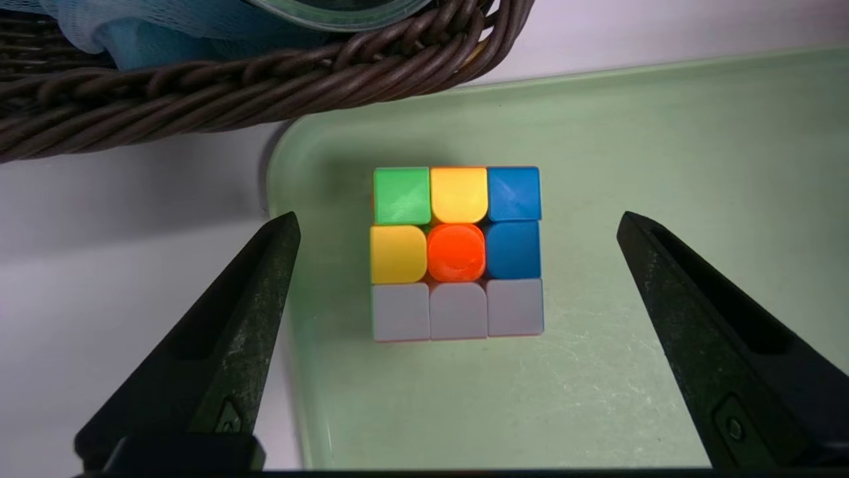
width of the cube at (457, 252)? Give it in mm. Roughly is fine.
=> 19 mm
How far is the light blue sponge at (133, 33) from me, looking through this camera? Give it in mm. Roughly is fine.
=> Its depth is about 123 mm.
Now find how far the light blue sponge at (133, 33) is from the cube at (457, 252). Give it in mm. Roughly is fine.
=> My estimate is 116 mm.
